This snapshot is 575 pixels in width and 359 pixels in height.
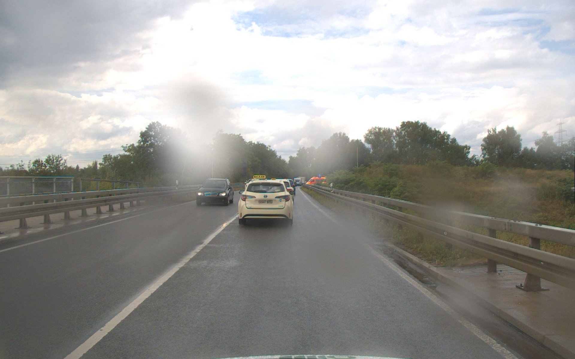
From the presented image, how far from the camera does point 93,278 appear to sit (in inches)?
296

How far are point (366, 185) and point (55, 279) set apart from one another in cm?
5059

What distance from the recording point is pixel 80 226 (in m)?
14.5

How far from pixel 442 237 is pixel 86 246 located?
754cm

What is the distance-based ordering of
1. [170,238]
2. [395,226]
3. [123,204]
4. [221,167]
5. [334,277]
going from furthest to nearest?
[221,167]
[123,204]
[395,226]
[170,238]
[334,277]

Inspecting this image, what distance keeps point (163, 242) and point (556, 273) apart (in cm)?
862

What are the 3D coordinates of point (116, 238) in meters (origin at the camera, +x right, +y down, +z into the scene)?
(-4.41, 1.47, 12.10)

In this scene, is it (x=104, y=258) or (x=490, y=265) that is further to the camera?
(x=104, y=258)

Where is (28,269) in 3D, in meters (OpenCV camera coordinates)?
(-4.22, 1.42, 7.75)

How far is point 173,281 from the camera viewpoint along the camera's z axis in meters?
7.08

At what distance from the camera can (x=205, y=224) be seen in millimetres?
15732

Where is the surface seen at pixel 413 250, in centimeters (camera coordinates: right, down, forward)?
(272, 157, 1083)

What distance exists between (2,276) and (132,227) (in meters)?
7.34

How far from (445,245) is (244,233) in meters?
5.55

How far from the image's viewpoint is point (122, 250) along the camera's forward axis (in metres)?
10.1

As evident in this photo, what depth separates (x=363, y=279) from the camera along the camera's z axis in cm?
755

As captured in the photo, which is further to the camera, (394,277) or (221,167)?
(221,167)

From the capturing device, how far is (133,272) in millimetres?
7863

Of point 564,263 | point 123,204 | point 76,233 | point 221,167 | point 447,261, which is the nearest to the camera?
point 564,263

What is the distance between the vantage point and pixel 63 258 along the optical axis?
29.1ft

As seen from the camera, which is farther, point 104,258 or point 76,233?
point 76,233

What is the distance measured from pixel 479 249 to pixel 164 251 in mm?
6132

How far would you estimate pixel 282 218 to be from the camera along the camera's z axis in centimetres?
1469
